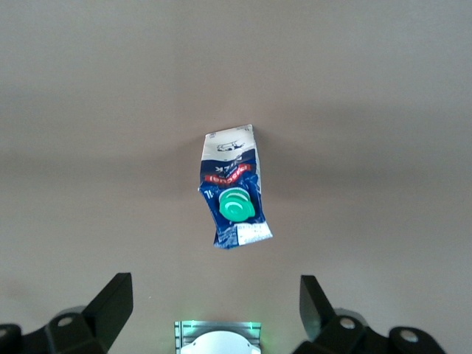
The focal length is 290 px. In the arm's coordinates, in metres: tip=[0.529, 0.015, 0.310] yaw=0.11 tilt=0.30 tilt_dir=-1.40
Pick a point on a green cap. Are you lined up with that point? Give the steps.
Green cap: pixel (237, 208)
Going straight down, the gripper lands at: (222, 180)
Error right in the image ~ 0.013 m
Error up in the image ~ -0.018 m
Image right, in the arm's axes = (cos(yaw), sin(yaw)) = (cos(0.11), sin(0.11)) = (0.994, 0.110)
Image up, in the arm's axes = (-sin(yaw), cos(yaw)) = (-0.110, 0.994)
Move = error right * image right + error up * image up = 0.013 * (0.994, 0.110) + (-0.018) * (-0.110, 0.994) = (0.015, -0.016) m
New position = tip + move = (0.529, 0.015) + (0.015, -0.016) = (0.544, -0.001) m
Distance to move = sqrt(0.015**2 + (-0.016)**2) = 0.022 m
Lined up (within 0.02 m)? 0.022 >= 0.02, so no
